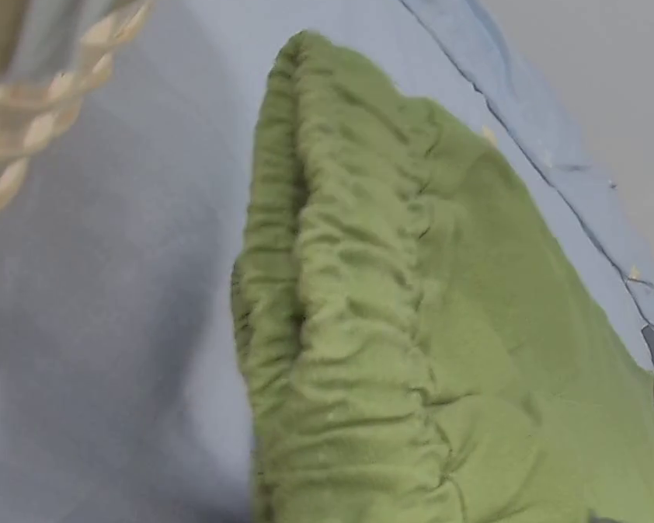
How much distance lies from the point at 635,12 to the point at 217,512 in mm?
1750

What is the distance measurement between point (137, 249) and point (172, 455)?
4.4 cm

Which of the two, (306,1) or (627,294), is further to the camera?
(627,294)

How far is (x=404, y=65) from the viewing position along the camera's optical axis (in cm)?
29.5

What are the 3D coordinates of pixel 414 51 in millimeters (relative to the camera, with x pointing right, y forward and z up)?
(69, 342, 190)

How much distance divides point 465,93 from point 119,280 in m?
0.41

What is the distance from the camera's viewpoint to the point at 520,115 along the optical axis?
497 mm

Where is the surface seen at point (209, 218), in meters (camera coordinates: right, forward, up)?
(-0.030, 0.106, 0.011)

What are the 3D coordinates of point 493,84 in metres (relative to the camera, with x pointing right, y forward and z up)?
(0.205, 0.484, 0.240)

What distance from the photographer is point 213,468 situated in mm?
73

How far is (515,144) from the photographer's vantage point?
480mm

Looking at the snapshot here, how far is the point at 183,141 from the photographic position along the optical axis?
114mm

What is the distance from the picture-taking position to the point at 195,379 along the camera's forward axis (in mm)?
82

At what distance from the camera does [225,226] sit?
4.27 inches

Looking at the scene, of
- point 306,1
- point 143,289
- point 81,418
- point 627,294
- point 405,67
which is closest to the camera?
point 81,418

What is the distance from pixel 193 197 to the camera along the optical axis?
0.11 metres

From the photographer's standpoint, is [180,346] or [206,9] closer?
[180,346]

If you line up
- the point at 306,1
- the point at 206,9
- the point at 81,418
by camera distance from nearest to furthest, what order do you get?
the point at 81,418, the point at 206,9, the point at 306,1

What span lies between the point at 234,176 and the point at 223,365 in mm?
57

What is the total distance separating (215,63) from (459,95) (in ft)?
1.01

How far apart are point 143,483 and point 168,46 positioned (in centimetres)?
12.7

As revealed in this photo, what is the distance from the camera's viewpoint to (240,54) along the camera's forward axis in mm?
155

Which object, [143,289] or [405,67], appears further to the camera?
[405,67]
